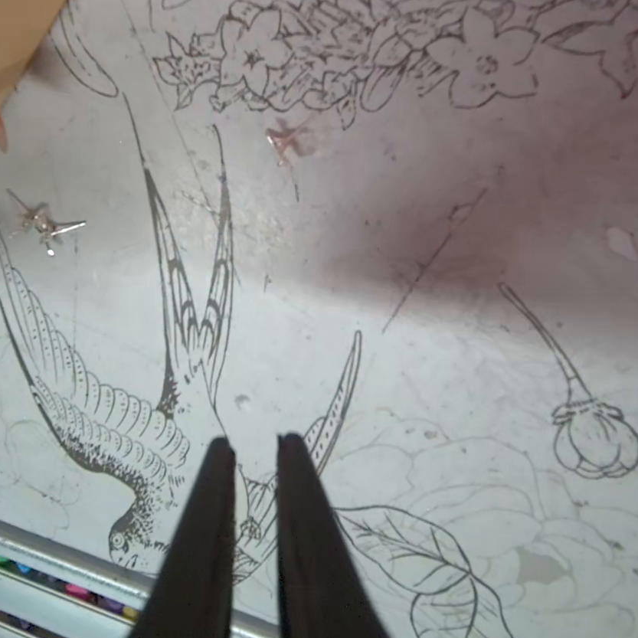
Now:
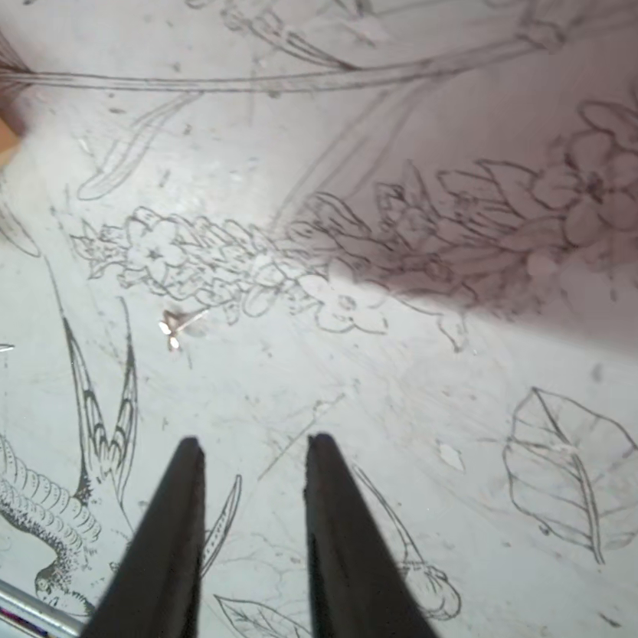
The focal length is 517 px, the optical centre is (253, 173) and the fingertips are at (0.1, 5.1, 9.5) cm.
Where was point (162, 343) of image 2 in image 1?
[264, 173]
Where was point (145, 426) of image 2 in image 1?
[243, 291]
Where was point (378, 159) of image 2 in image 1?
out of view
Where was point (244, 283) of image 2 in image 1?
[362, 69]
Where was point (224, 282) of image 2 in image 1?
[337, 74]
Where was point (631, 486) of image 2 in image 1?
out of view
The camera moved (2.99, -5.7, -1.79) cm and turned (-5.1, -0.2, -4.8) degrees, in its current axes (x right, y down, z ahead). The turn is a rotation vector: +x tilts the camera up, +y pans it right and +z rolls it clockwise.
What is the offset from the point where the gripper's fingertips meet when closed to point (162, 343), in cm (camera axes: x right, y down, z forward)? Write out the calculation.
In image 1: (264, 173)
Lens distortion: small
Corrected for the turn = (264, 173) rotated by (5.1, 0.2, 4.8) degrees = (268, 128)
Shift in y = 128 − 343 = -215 px
Pixels from centre = 128 − 173 = -45 px
Depth = (focal length × move down − pixels from centre × move ahead) / shift = (517 × (-5.7) − (-45) × (-1.79)) / (-215) = (-2946.9 − 80.55) / (-215) = -3027.45 / (-215) = 14.1 cm
Right of the camera ≈ -2.5 cm
Down from the camera ≈ 4.3 cm
Offset = (right, down, depth) − fingertips = (-2.5, 4.3, 14.1) − (0.1, 5.1, 9.5) = (-2.6, -0.8, 4.6) cm
Is that point where the fingertips would close? no
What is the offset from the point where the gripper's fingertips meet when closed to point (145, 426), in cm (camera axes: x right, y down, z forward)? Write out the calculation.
In image 1: (243, 291)
Lens distortion: small
Corrected for the turn = (243, 291) rotated by (5.1, 0.2, 4.8) degrees = (237, 242)
Shift in y = 242 − 426 = -184 px
Pixels from centre = 242 − 173 = 69 px
Depth = (focal length × move down − pixels from centre × move ahead) / shift = (517 × (-5.7) − 69 × (-1.79)) / (-184) = (-2946.9 − (-123.51)) / (-184) = -2823.39 / (-184) = 15.3 cm
Right of the camera ≈ -3.2 cm
Down from the camera ≈ 7.0 cm
Offset = (right, down, depth) − fingertips = (-3.2, 7.0, 15.3) − (0.1, 5.1, 9.5) = (-3.3, 1.9, 5.8) cm
Is that point where the fingertips would close? no
